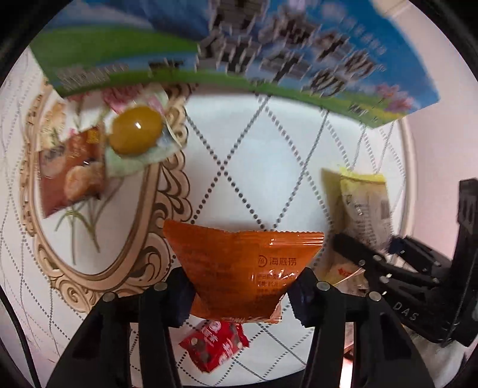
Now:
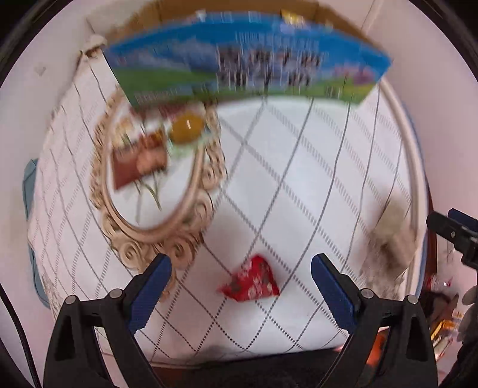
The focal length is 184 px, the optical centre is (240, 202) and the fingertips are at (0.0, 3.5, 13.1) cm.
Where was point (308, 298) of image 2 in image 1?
[279, 344]
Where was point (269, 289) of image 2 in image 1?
[239, 346]
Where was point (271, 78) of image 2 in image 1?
[289, 71]
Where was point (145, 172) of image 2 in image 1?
[75, 196]
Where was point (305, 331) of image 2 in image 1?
[273, 369]
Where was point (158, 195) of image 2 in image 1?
[95, 230]
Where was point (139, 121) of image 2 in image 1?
[72, 111]
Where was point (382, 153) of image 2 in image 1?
[384, 191]
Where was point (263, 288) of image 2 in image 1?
[233, 349]
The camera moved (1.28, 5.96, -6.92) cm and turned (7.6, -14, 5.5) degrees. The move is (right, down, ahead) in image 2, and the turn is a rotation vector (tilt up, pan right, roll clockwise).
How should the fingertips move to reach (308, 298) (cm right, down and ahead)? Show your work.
Match in image 1: (279, 344)
Lens distortion: too large to triangulate
Depth ~ 18.9 cm
Right of the camera ~ 8.3 cm
Down from the camera ~ 11.5 cm
From the fingertips = (right, down, depth) - fingertips = (8.3, 11.5, 18.9) - (0.0, 3.5, 13.1) = (8.3, 8.0, 5.8) cm
Would closing now pinch that exact spot? no
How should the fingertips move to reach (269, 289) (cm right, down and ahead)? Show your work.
Match in image 1: (239, 346)
Lens distortion: too large to triangulate
Depth ~ 18.9 cm
Right of the camera ~ 3.2 cm
Down from the camera ~ 9.8 cm
From the fingertips = (right, down, depth) - fingertips = (3.2, 9.8, 18.9) - (0.0, 3.5, 13.1) = (3.2, 6.3, 5.8) cm
Would closing now pinch that exact spot? no
